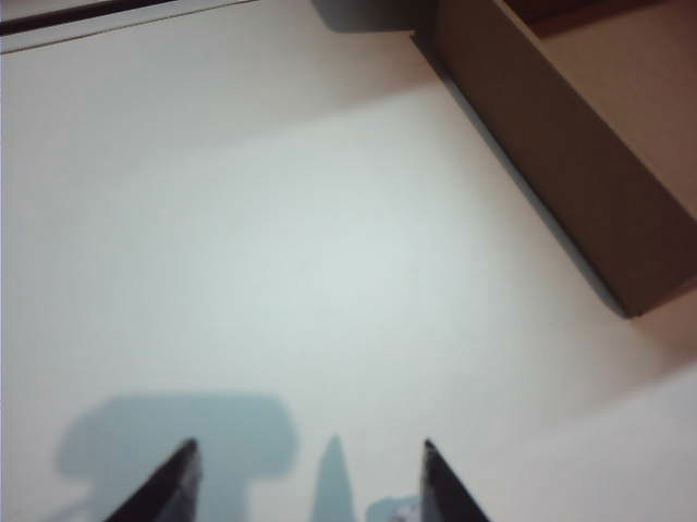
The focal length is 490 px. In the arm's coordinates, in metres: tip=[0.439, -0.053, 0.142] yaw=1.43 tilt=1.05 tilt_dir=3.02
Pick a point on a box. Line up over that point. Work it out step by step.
Box: pixel (608, 149)
Going straight down, the gripper lands at: (337, 510)
Error right in the image ≈ 0.104 m
Error up in the image ≈ 0.125 m
Image right, in the arm's axes = (cos(yaw), sin(yaw)) = (cos(1.43), sin(1.43)) = (0.140, 0.990)
Image up, in the arm's axes = (-sin(yaw), cos(yaw)) = (-0.990, 0.140)
Move = error right × image right + error up × image up = 0.104 × (0.140, 0.990) + 0.125 × (-0.990, 0.140) = (-0.109, 0.120) m
Goal = tip + move = (0.439, -0.053) + (-0.109, 0.120) = (0.330, 0.067) m
Distance to move = √((-0.109)² + 0.120²) = 0.162 m
Lined up to begin with (within 0.02 m)? 0.162 ≥ 0.02, so no
